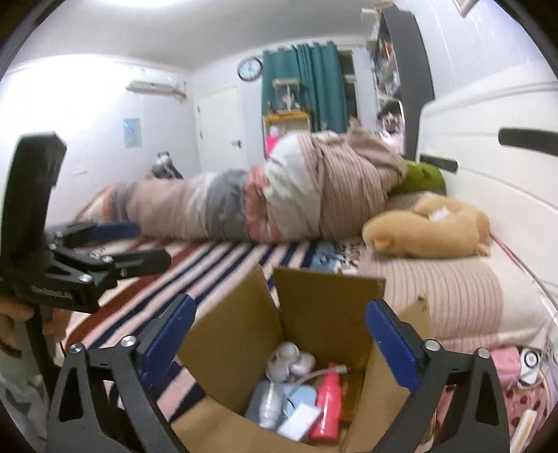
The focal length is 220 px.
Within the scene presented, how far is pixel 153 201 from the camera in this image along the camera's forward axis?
0.74m

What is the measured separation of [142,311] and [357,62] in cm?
339.0

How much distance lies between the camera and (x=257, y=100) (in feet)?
9.06

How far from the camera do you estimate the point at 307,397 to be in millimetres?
208

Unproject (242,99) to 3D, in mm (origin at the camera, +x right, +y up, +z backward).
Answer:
(-559, 2151, -2813)

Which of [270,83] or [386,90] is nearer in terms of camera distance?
[386,90]

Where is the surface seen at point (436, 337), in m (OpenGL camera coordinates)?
(0.228, -0.145, -0.222)

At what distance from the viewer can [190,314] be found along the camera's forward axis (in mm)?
101

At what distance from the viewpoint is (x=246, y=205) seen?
69.3 centimetres

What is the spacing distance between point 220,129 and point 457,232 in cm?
356.2

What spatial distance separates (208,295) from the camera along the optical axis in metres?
0.49

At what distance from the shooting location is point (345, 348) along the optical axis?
0.24 meters

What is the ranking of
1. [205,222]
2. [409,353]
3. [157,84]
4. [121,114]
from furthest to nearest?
1. [157,84]
2. [121,114]
3. [205,222]
4. [409,353]

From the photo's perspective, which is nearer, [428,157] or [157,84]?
[428,157]

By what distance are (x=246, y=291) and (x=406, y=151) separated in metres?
1.45

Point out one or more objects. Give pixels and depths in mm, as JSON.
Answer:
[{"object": "open cardboard box", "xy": [230, 335], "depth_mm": 202}]

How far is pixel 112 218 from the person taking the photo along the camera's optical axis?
77.3 cm

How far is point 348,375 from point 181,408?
0.25m
